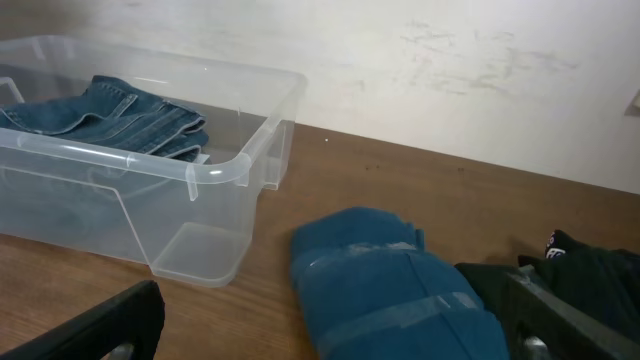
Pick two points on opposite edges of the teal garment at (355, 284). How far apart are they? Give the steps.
True span ≈ 13.9 cm
Edges: (294, 284), (468, 284)
Span in the image = 468 - 294 = 174 px
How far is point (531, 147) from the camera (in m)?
0.559
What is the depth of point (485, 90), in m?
0.533
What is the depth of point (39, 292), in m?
0.277
